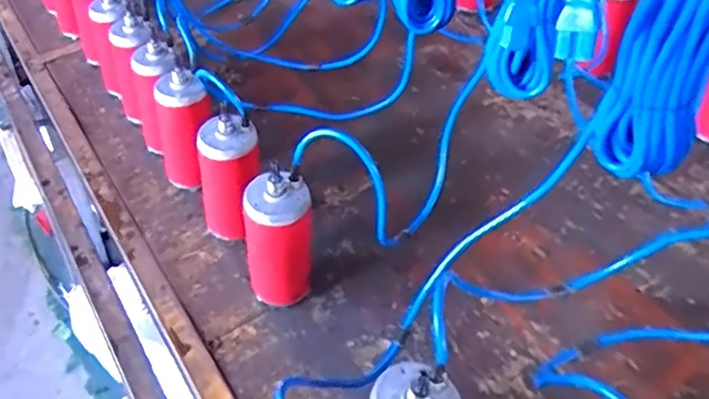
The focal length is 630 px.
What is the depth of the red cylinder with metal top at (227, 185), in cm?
82.6
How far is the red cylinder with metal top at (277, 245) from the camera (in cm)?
74.3
